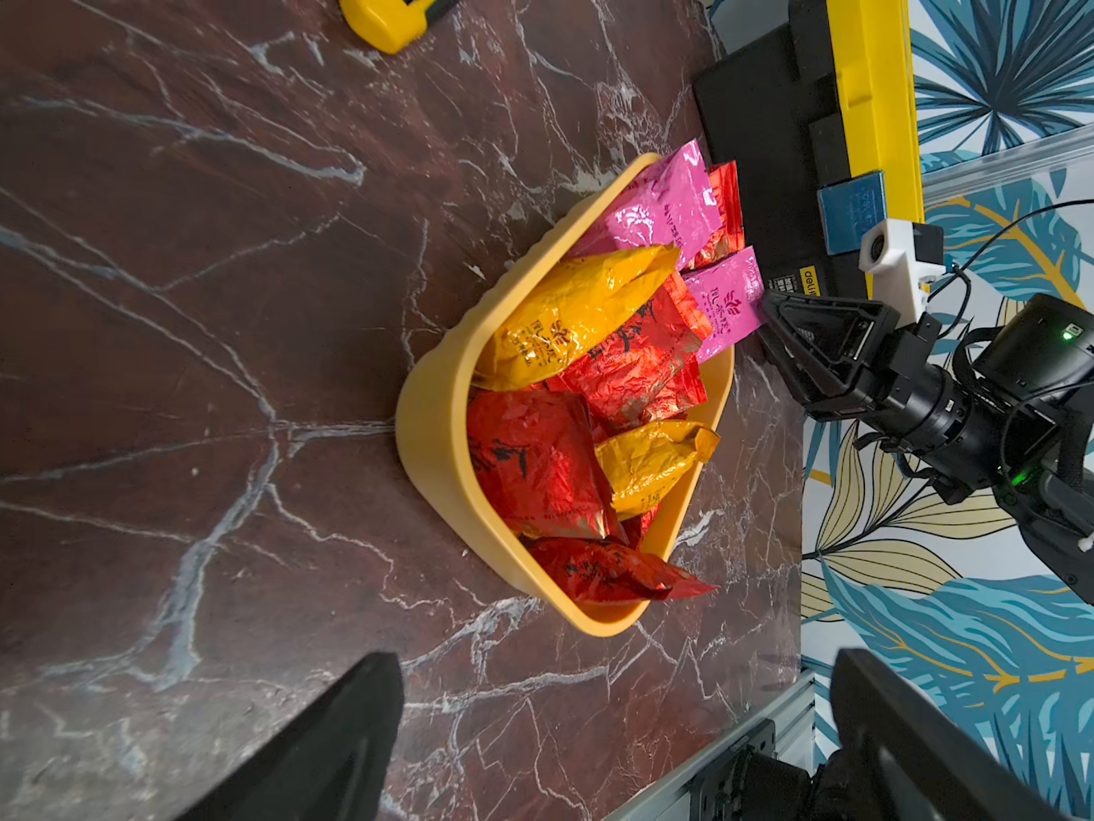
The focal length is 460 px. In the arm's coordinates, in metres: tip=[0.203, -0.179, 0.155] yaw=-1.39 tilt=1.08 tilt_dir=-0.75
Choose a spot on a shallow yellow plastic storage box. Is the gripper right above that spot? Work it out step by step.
Shallow yellow plastic storage box: pixel (432, 400)
Where the gripper would land: (304, 571)
Error right in the image: about 0.020 m
Error up in the image: about 0.059 m
Image right, in the arm's axes = (cos(yaw), sin(yaw)) = (cos(-1.39), sin(-1.39)) = (0.180, -0.984)
Image up, in the arm's axes = (-sin(yaw), cos(yaw)) = (0.984, 0.180)
Move = error right * image right + error up * image up = 0.020 * (0.180, -0.984) + 0.059 * (0.984, 0.180) = (0.062, -0.009) m
New position = tip + move = (0.203, -0.179) + (0.062, -0.009) = (0.265, -0.188) m
Distance to move = sqrt(0.062^2 + (-0.009)^2) = 0.063 m
Lined up (within 0.02 m)? 0.063 >= 0.02, so no
